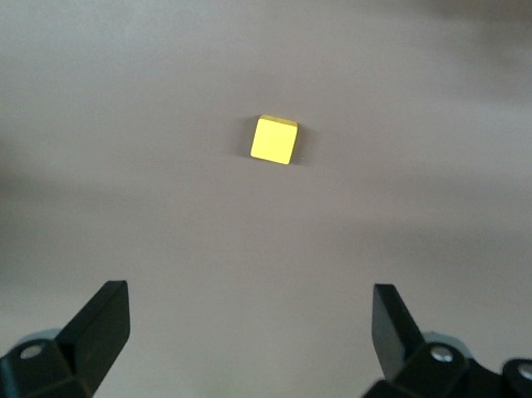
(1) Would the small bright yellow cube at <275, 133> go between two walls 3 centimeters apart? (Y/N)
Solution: N.
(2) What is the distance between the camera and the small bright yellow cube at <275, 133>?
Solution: 0.516 meters.
